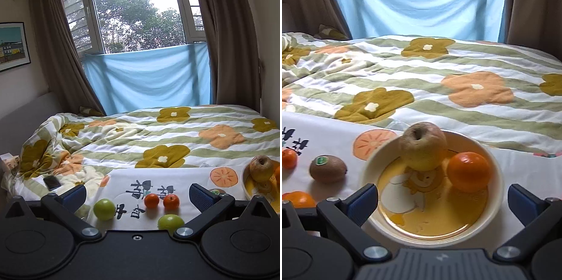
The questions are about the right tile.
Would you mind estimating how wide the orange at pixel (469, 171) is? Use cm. around 6.2 cm
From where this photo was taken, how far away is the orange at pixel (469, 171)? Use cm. around 29.0 cm
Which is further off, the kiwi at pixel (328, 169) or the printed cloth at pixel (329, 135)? the printed cloth
